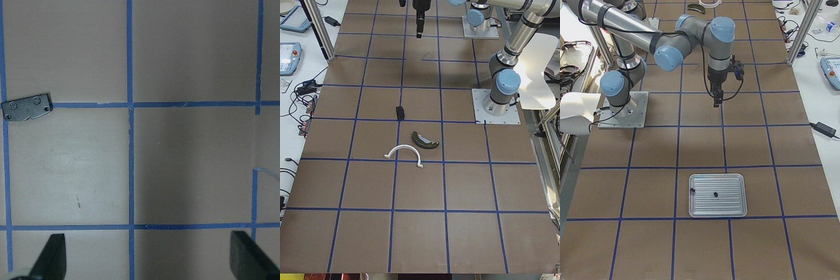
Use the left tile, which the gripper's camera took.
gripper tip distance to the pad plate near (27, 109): 41.3 cm
